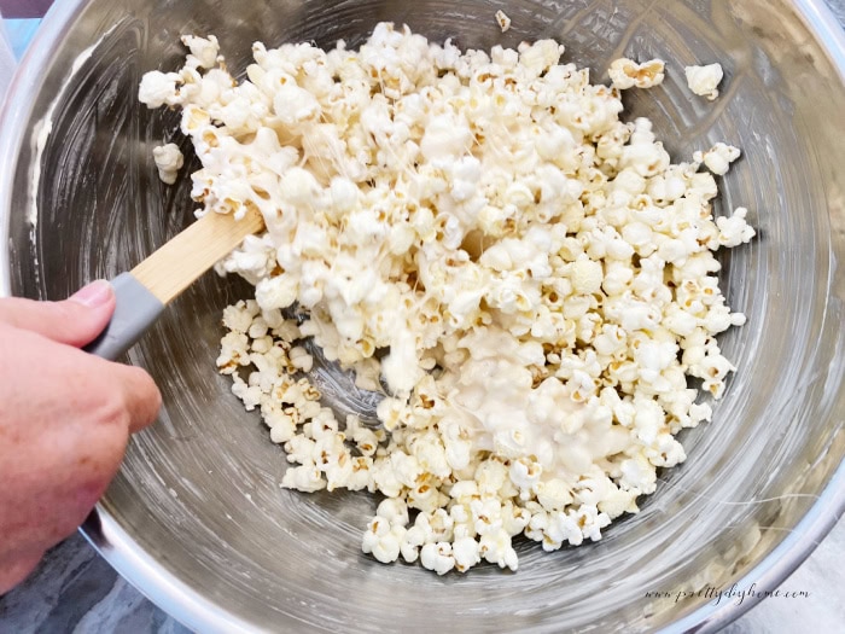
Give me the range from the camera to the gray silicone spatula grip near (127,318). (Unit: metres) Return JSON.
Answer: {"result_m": 0.436}
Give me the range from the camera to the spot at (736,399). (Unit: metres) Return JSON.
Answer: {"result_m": 0.522}
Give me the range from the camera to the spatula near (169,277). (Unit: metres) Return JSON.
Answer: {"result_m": 0.462}
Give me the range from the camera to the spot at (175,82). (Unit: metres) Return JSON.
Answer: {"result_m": 0.507}
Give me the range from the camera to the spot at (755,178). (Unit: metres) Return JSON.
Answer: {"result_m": 0.527}
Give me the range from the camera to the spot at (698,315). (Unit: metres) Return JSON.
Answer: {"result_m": 0.533}
